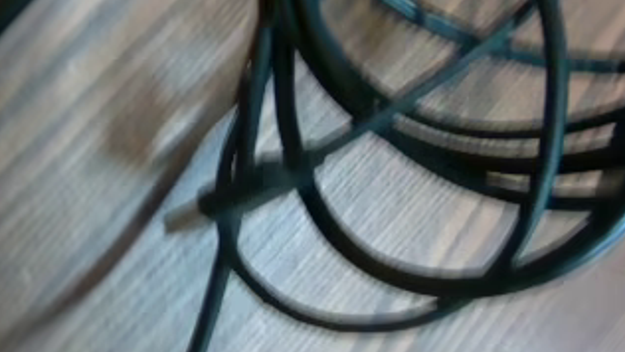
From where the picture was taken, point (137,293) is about 15.7cm away.
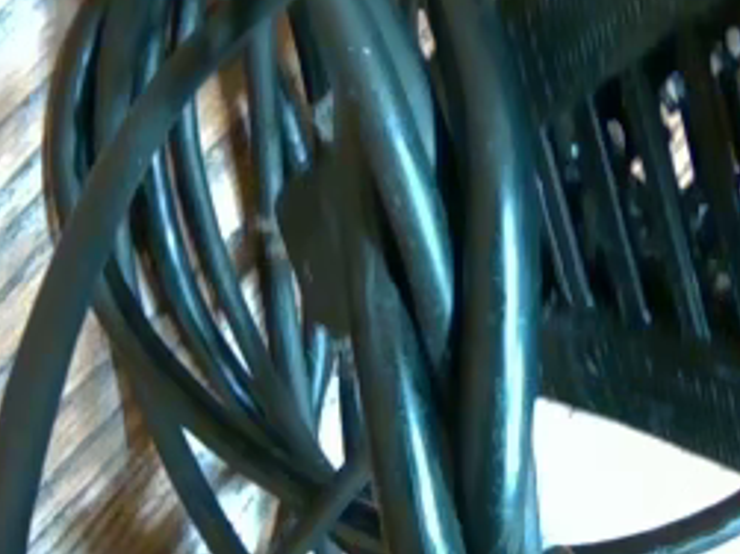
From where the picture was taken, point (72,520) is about 13.8cm away.
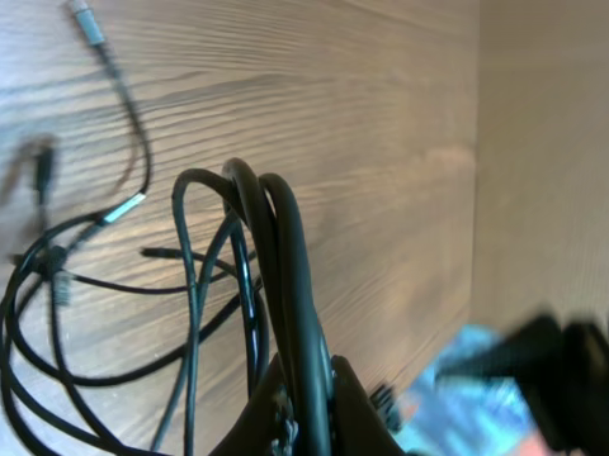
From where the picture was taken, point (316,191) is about 49.9cm away.
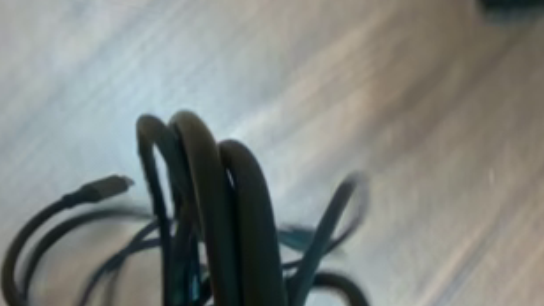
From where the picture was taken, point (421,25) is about 41.6cm away.
